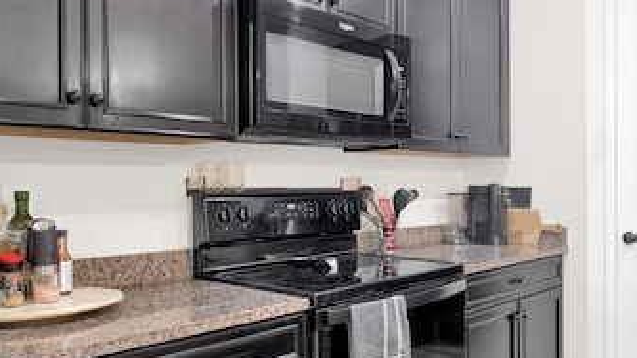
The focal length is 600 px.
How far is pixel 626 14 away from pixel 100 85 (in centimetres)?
252

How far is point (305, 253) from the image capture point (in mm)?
2381

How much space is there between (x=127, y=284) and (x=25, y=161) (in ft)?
1.52

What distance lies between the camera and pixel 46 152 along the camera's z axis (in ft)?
6.17

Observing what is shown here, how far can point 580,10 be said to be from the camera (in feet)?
9.53

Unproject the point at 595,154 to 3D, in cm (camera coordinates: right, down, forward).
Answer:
(142, -13, 287)

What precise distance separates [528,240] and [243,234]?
1.56 meters

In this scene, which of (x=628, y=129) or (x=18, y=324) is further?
(x=628, y=129)

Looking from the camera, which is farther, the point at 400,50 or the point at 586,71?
the point at 586,71

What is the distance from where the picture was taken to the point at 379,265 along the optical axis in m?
2.31

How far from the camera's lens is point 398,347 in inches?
74.6

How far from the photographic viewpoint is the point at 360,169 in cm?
284

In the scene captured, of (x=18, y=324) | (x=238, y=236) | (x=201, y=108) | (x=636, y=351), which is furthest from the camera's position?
(x=636, y=351)

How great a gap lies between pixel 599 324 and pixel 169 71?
2382 mm

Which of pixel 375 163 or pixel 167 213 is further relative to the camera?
pixel 375 163

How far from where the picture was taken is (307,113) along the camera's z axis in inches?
80.6

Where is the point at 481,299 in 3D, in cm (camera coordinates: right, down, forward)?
(68, 51, 241)

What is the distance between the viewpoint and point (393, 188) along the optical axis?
300cm

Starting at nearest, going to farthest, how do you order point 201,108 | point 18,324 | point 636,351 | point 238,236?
1. point 18,324
2. point 201,108
3. point 238,236
4. point 636,351

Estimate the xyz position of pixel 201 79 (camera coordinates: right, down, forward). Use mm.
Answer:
(-332, -292, 1840)

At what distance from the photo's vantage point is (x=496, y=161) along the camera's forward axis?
3.26 m

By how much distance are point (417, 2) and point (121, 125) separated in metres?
1.52

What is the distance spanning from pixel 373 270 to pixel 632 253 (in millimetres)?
1552
